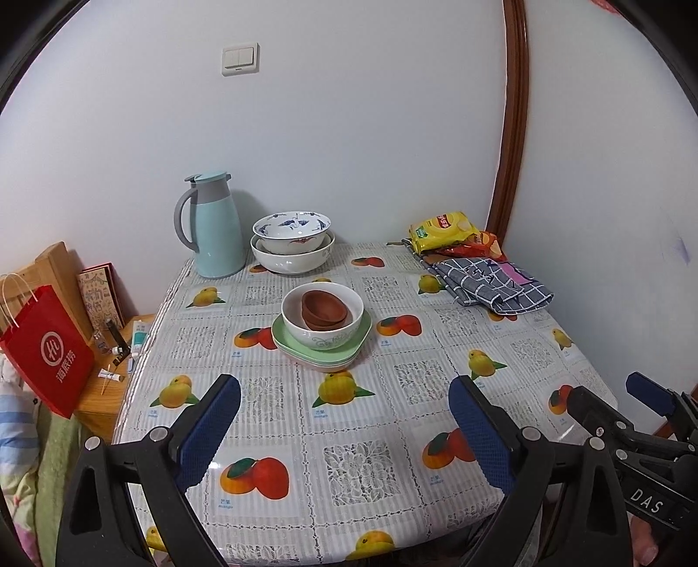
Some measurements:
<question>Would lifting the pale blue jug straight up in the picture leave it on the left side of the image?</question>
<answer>yes</answer>
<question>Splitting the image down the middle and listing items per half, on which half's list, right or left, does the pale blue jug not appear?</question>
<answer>right</answer>
